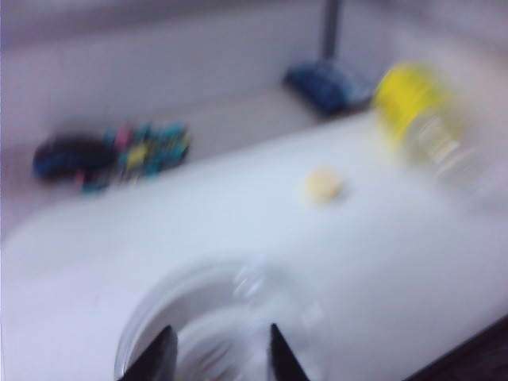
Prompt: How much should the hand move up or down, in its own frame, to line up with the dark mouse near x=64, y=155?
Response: down: 118 millimetres

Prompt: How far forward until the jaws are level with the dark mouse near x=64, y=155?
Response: 340 millimetres

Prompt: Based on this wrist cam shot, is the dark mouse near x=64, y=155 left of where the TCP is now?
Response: yes

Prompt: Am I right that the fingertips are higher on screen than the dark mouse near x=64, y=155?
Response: no

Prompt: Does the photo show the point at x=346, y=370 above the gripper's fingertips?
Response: no

